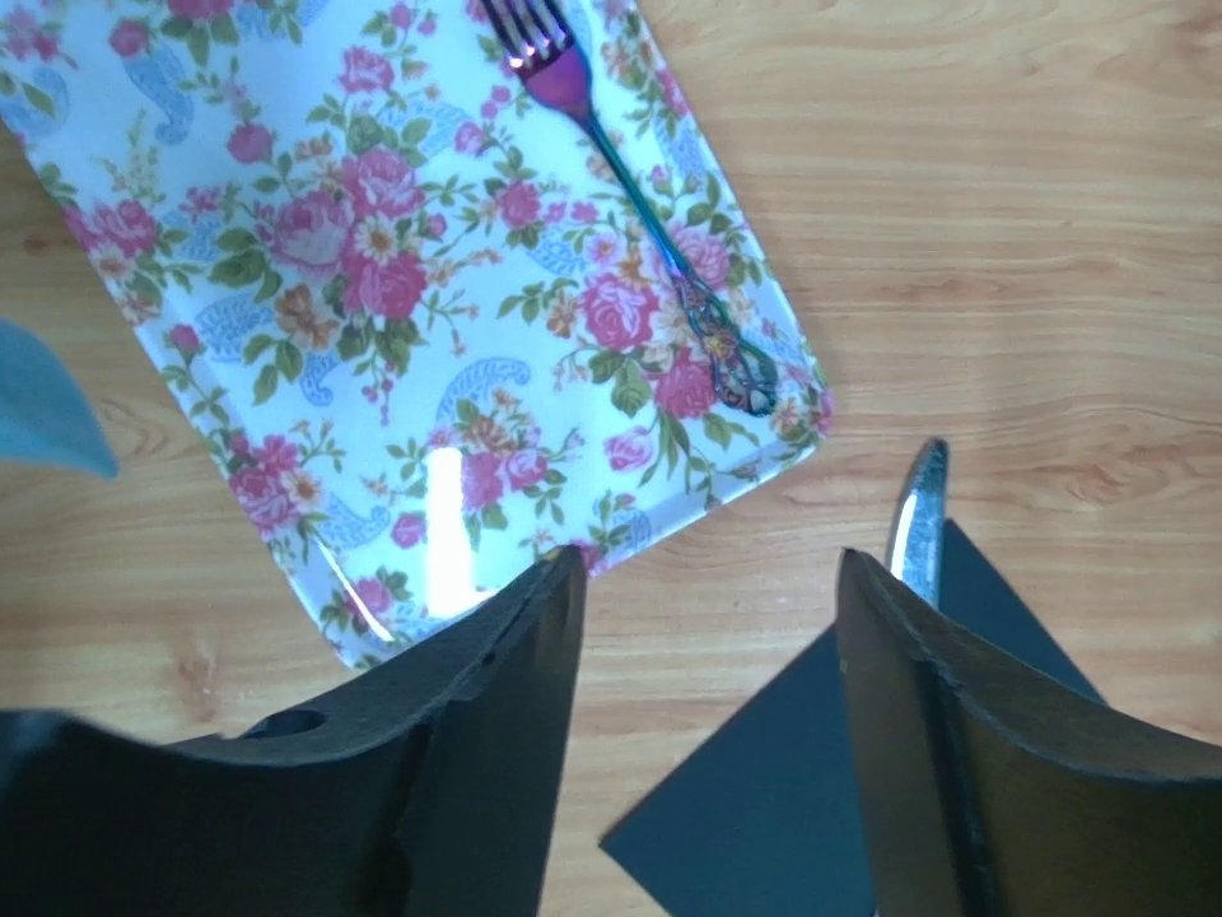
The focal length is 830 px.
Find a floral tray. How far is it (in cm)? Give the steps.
Location: (355, 227)
Edges: (150, 354), (663, 65)
Size in pixels = sqrt((663 - 150)^2 + (354 - 65)^2) = 589 px
Actual size ≈ 21.5 cm
Depth = focal length * actual size / size in pixels = 830 * 21.5 / 589 = 30.3 cm
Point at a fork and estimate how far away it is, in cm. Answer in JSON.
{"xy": [547, 61], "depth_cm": 30.9}
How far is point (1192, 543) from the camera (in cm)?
36.3
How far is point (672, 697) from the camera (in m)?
0.34
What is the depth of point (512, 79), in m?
0.31
